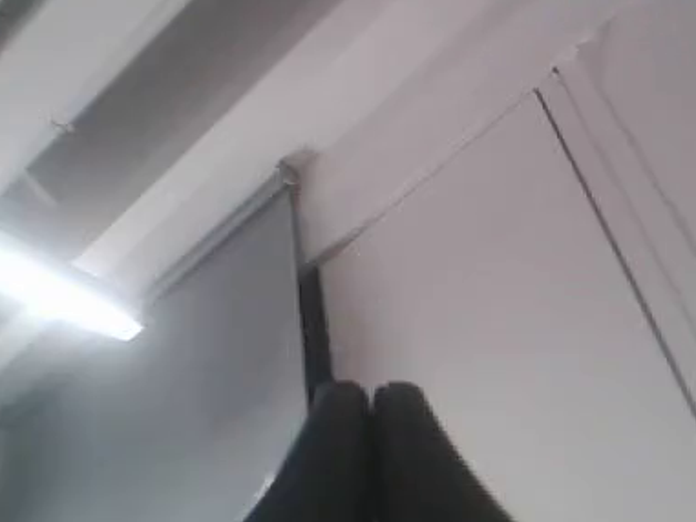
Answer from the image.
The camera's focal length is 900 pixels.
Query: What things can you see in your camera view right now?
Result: I can see a glowing light, a grey roller blind or screen, pale wall panels, part of the ceiling, and dark gripper fingers at the bottom.
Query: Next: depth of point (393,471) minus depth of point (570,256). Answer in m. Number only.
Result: -1.06
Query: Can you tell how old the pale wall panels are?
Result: No, the photo doesn't show their age.
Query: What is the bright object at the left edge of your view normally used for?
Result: Lighting up a room
